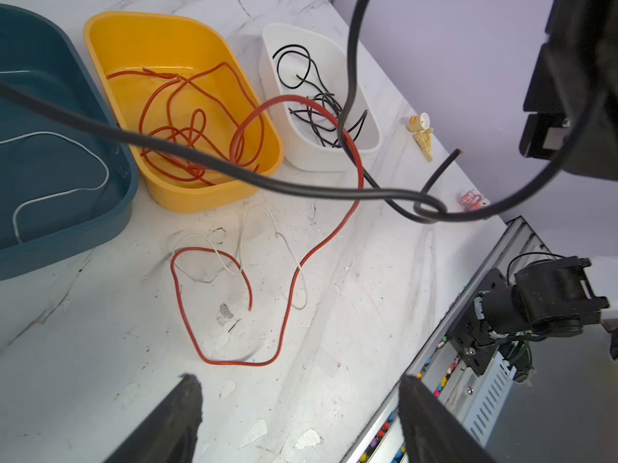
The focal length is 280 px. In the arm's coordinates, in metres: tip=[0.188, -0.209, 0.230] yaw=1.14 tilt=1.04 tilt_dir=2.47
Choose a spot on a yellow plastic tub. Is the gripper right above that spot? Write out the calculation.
Yellow plastic tub: at (131, 40)
Where the gripper would land: (213, 403)
Error right in the picture ~ -0.165 m
Error up in the picture ~ 0.371 m
Picture right, in the arm's axes = (cos(yaw), sin(yaw)) = (cos(1.14), sin(1.14)) = (0.418, 0.909)
Picture up, in the arm's axes = (-sin(yaw), cos(yaw)) = (-0.909, 0.418)
Move = error right * picture right + error up * picture up = -0.165 * (0.418, 0.909) + 0.371 * (-0.909, 0.418) = (-0.406, 0.005) m
New position = tip + move = (0.188, -0.209) + (-0.406, 0.005) = (-0.218, -0.204) m
Distance to move = sqrt((-0.406)**2 + 0.005**2) = 0.406 m
Lined up (within 0.02 m)? 0.406 >= 0.02, so no
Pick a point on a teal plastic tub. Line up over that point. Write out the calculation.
Teal plastic tub: at (4, 39)
Where the gripper would land: (213, 403)
Error right in the picture ~ -0.262 m
Error up in the picture ~ 0.302 m
Picture right, in the arm's axes = (cos(yaw), sin(yaw)) = (cos(1.14), sin(1.14)) = (0.418, 0.909)
Picture up, in the arm's axes = (-sin(yaw), cos(yaw)) = (-0.909, 0.418)
Move = error right * picture right + error up * picture up = -0.262 * (0.418, 0.909) + 0.302 * (-0.909, 0.418) = (-0.384, -0.112) m
New position = tip + move = (0.188, -0.209) + (-0.384, -0.112) = (-0.196, -0.321) m
Distance to move = sqrt((-0.384)**2 + (-0.112)**2) = 0.400 m
Lined up to begin with (within 0.02 m)? 0.400 >= 0.02, so no
